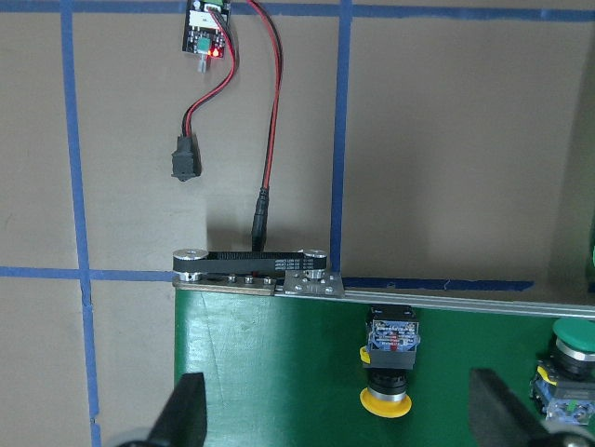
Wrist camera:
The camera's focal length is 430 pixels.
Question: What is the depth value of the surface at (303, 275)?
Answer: The estimated depth of the surface at (303, 275) from the camera is 36.1 cm.

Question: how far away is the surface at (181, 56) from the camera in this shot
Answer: The surface at (181, 56) has a depth from the camera of 37.3 cm.

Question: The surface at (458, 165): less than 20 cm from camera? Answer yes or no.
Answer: no

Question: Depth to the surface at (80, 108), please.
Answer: From the viewpoint of this photo, the surface at (80, 108) is 38.3 cm away.

